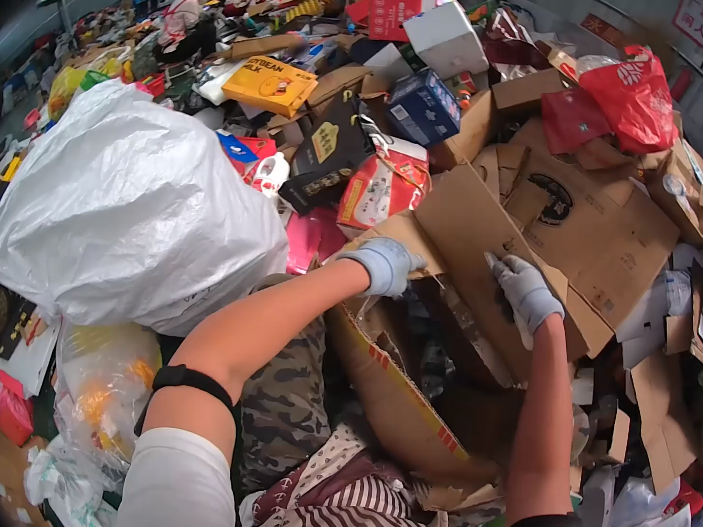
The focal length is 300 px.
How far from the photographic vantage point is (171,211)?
0.441 meters

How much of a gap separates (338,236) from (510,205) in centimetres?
65.5

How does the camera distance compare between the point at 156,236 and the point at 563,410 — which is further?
the point at 156,236

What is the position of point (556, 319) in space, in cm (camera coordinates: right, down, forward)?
(26.0, 7.2, 30.3)

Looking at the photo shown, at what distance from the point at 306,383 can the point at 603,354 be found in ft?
3.782

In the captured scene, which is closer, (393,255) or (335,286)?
(335,286)

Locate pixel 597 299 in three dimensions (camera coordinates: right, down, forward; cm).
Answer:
(88.5, 12.8, 78.3)

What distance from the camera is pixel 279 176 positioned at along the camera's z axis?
107.8 centimetres

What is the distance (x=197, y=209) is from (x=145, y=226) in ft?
0.339

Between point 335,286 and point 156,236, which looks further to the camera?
point 156,236

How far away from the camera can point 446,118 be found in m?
0.879

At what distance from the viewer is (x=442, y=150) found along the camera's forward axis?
103.4cm

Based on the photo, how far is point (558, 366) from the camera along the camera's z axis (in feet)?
0.906

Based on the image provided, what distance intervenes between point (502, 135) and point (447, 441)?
4.284 ft

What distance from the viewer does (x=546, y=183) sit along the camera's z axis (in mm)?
907

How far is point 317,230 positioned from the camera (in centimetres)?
105.9

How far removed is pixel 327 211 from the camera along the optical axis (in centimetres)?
112.3

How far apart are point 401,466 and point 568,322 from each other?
1.260 ft

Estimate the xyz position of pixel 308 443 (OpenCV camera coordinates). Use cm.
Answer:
(-7.4, 27.9, 39.4)

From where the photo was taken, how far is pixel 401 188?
2.918 ft

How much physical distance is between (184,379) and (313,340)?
0.769 feet
